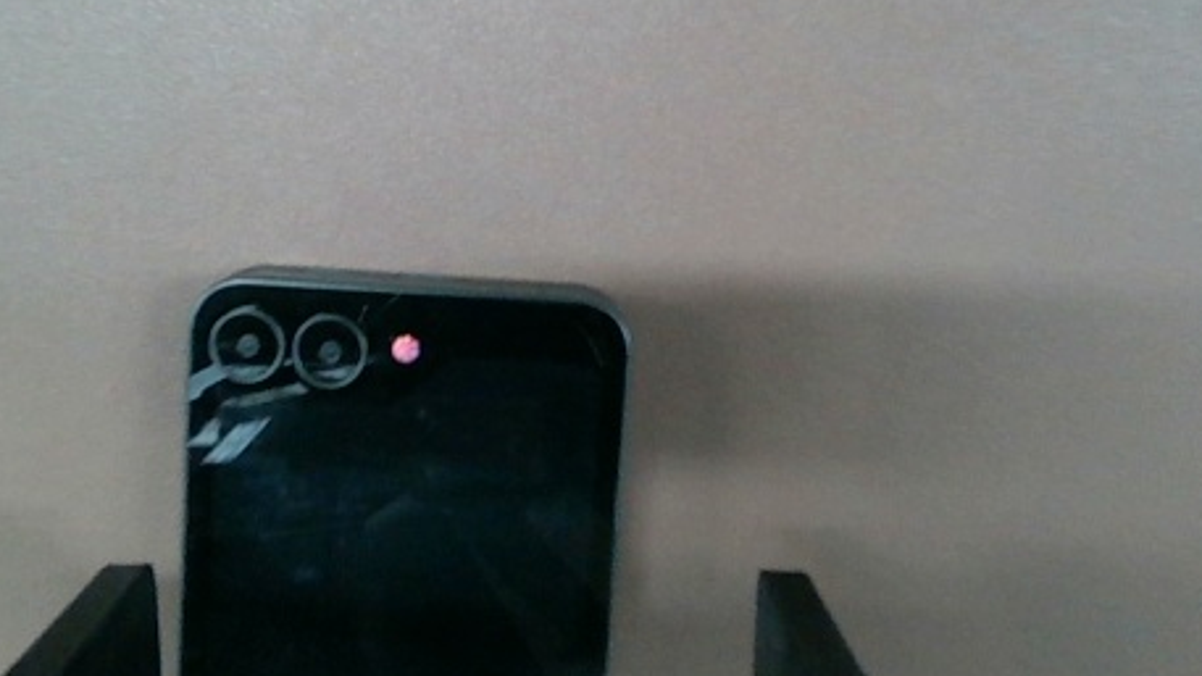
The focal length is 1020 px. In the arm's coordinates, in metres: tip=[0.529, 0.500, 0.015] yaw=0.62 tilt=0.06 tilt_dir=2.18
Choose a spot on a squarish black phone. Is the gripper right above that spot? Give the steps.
Squarish black phone: at (401, 511)
Spot straight below the gripper: (465, 595)
Error right in the image ≈ -0.010 m
Error up in the image ≈ 0.016 m
Image right, in the arm's axes = (cos(yaw), sin(yaw)) = (cos(0.62), sin(0.62)) = (0.814, 0.581)
Image up, in the arm's axes = (-sin(yaw), cos(yaw)) = (-0.581, 0.814)
Move = error right × image right + error up × image up = -0.010 × (0.814, 0.581) + 0.016 × (-0.581, 0.814) = (-0.017, 0.007) m
New position = tip + move = (0.529, 0.500) + (-0.017, 0.007) = (0.512, 0.507) m
Length of the move = √((-0.017)² + 0.007²) = 0.018 m
Lined up (within 0.02 m)? 0.018 < 0.02, so yes
